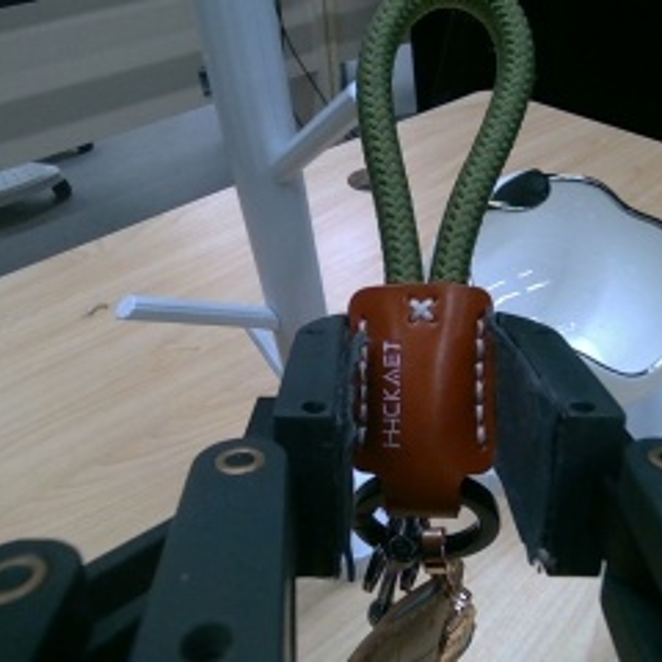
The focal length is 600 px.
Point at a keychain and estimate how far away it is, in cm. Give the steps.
Pixel: (420, 393)
Edges: (350, 326), (488, 331)
Size in the image = sqrt((488 - 350)**2 + (331 - 326)**2) = 138 px
Real size ~ 2.3 cm
Depth = focal length * real size / size in the image = 600 * 2.3 / 138 = 10.0 cm
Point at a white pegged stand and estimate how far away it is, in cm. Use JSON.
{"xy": [252, 180], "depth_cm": 16.4}
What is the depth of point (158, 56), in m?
1.390
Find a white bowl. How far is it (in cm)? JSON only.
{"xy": [591, 277], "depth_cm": 34.1}
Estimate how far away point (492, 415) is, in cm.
10.0
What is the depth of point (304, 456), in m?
0.076
